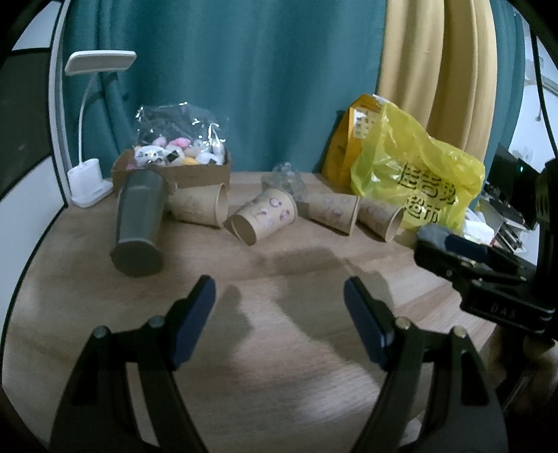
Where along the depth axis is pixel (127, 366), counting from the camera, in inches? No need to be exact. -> 5
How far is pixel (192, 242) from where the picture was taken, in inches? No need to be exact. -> 12
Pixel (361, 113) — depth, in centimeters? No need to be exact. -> 45
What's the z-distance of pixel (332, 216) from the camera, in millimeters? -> 355
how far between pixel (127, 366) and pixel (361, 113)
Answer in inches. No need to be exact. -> 25
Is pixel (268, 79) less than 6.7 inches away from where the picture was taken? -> No
